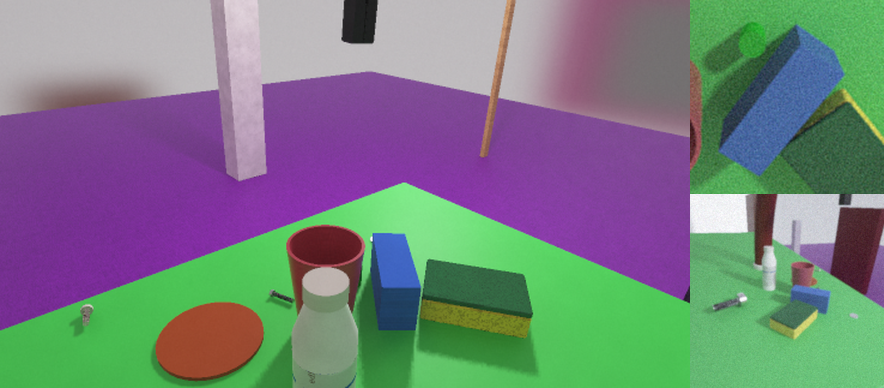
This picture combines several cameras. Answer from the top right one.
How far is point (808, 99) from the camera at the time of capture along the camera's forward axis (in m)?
0.335

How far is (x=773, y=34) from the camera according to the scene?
0.369 m

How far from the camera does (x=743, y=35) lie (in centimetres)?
34.0

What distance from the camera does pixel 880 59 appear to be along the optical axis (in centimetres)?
38.2

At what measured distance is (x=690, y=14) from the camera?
1.180 ft
